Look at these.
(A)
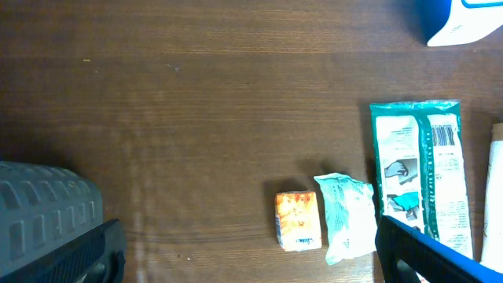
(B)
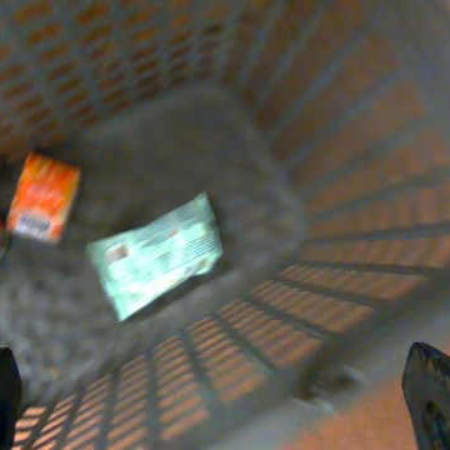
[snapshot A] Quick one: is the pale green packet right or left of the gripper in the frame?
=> Right.
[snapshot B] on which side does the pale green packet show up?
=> Left.
